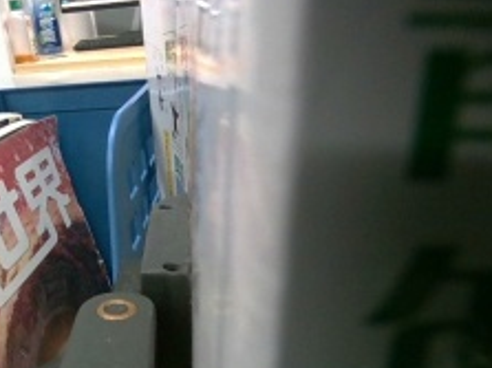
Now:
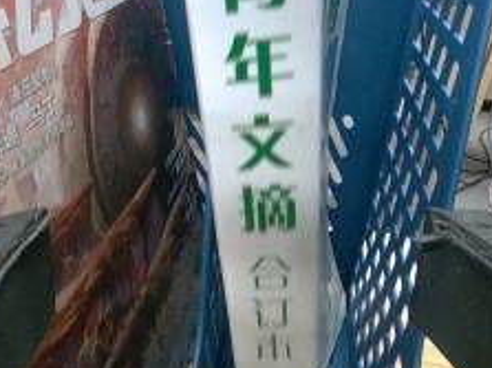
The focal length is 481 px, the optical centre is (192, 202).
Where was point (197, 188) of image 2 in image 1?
out of view
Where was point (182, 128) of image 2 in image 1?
hidden
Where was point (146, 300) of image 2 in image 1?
out of view
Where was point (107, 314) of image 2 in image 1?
out of view
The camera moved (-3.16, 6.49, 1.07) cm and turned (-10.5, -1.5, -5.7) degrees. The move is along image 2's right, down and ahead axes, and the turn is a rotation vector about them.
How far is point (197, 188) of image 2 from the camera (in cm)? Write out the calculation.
Same point in image 1: out of view, so can't triangulate
Estimated depth: about 30.8 cm
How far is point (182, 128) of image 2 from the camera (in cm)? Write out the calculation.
Same point in image 1: hidden, so can't triangulate
Estimated depth: about 27.3 cm
